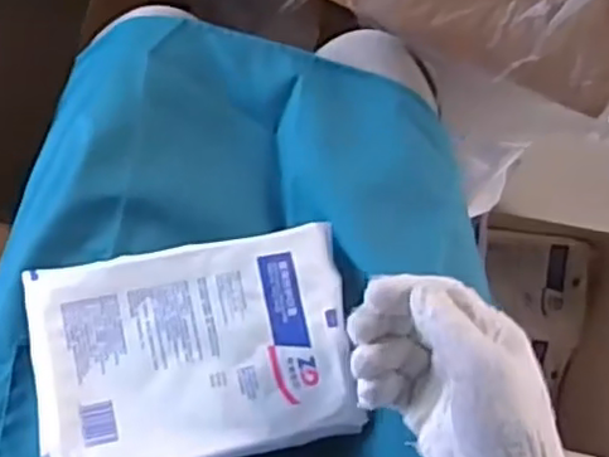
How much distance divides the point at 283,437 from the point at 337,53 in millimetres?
278

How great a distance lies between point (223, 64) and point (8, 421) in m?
0.268

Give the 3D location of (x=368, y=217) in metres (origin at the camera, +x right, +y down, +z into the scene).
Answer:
(0.043, -0.007, 0.526)

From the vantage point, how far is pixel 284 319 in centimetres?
49.3

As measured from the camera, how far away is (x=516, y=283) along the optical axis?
1050 millimetres

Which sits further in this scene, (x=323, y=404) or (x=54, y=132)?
(x=54, y=132)

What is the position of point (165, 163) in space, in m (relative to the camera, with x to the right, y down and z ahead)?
(-0.089, -0.042, 0.507)

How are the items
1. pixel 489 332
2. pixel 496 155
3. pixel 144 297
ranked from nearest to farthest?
pixel 489 332 → pixel 144 297 → pixel 496 155

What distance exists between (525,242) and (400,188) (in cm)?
55.3

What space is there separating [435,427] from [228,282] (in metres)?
0.153

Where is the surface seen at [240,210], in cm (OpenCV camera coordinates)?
(-4.4, -1.2, 53.2)

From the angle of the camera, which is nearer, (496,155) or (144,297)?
(144,297)

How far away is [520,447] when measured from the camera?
0.395 meters

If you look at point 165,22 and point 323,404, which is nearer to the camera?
point 323,404

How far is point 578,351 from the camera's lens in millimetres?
1053

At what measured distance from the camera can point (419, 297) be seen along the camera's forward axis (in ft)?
1.423

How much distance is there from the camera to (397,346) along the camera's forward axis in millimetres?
462

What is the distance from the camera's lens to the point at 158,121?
19.91 inches

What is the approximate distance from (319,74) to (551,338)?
2.176 feet

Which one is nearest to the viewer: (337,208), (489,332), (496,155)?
(489,332)

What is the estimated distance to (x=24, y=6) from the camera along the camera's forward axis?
1000 mm

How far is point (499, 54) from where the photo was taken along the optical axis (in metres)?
0.634

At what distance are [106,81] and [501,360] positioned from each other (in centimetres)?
30.2
